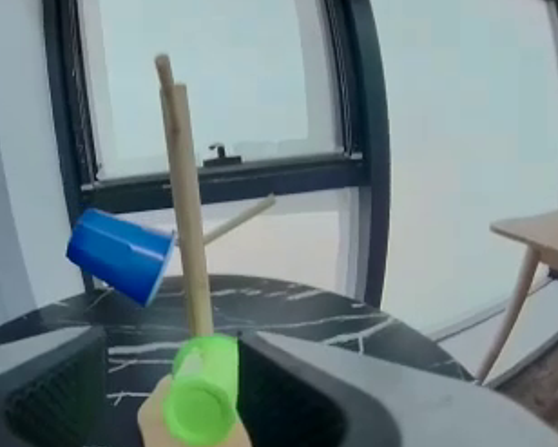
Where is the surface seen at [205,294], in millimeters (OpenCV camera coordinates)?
(-59, 60, 223)

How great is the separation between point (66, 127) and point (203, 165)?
16.50 inches

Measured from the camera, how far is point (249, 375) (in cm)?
10.4

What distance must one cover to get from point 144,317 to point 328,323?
12.67 inches

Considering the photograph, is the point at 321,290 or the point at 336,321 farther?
the point at 321,290

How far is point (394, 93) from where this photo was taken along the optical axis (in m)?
0.899

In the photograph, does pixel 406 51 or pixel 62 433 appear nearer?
pixel 62 433

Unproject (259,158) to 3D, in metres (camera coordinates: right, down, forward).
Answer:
(-0.054, -0.204, 0.859)

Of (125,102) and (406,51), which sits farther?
(406,51)

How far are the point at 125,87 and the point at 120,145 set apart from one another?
18.4cm

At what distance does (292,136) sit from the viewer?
87.7 centimetres

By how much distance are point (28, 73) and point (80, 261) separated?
0.607 meters

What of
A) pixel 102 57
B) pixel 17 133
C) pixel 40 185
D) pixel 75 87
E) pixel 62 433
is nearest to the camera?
pixel 62 433

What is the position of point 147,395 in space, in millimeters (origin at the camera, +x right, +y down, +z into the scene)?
(-148, 225, 293)

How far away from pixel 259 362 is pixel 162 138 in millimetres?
793

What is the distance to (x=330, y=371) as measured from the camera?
0.086m

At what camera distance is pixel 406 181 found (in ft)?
3.276

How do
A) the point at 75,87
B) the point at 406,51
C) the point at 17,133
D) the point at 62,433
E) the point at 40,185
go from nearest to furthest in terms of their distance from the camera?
the point at 62,433 → the point at 17,133 → the point at 40,185 → the point at 75,87 → the point at 406,51

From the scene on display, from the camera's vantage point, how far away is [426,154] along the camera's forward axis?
1.005 meters

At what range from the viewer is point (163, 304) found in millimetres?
495

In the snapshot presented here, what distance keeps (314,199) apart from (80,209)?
0.724 meters

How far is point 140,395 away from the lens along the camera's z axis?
0.953ft

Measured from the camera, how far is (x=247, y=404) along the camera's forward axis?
106mm
